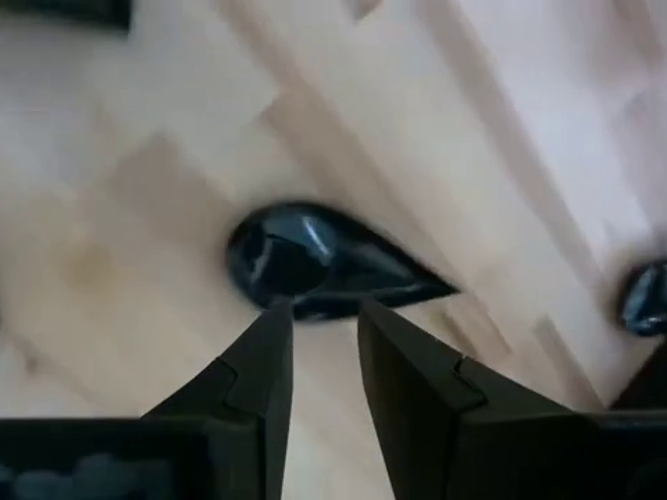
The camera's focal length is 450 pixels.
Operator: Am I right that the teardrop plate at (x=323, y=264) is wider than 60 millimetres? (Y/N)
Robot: N.
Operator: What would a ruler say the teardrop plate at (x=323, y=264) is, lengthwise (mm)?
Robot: 84
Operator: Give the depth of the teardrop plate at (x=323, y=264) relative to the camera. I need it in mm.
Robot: 183
